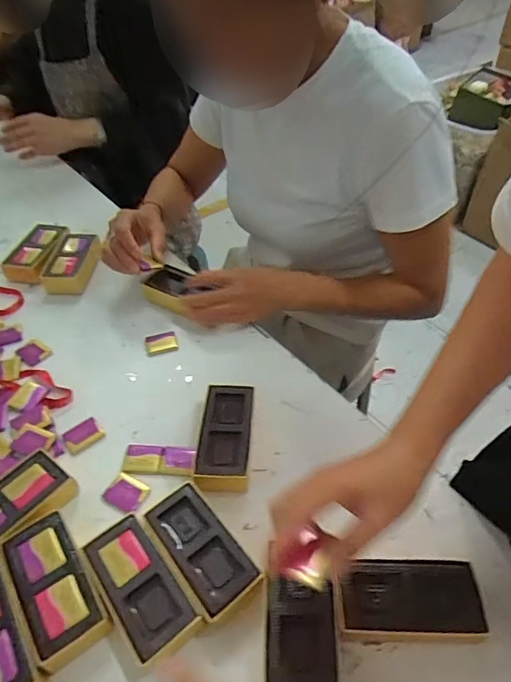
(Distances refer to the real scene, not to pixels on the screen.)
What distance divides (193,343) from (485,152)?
1680 mm

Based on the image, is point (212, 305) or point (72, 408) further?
point (212, 305)

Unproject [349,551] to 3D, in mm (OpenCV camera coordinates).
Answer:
(64, 142, 323)

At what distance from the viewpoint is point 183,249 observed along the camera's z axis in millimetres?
1242

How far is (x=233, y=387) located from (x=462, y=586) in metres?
0.287

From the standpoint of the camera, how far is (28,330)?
649 millimetres

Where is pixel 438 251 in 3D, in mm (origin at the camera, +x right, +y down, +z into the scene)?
(259, -127, 676)

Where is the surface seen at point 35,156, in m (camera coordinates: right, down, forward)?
(-0.461, -0.386, 1.003)

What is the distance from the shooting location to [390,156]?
1.826ft

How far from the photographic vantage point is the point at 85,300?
69.3 cm

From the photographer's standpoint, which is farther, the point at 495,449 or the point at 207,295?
the point at 207,295

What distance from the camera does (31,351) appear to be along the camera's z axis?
2.047ft

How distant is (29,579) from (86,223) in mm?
631

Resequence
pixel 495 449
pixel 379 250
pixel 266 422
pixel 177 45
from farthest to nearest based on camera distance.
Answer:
pixel 379 250 > pixel 177 45 > pixel 266 422 > pixel 495 449

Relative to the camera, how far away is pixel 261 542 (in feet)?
1.469

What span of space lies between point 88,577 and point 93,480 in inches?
4.45

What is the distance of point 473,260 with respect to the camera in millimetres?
1698

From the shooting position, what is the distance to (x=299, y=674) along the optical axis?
353 mm

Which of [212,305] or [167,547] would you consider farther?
[212,305]

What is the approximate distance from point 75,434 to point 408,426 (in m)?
0.360

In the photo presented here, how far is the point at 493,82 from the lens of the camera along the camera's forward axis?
1.862 meters

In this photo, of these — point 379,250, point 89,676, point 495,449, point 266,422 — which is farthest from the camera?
point 379,250

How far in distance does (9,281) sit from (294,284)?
43.5cm
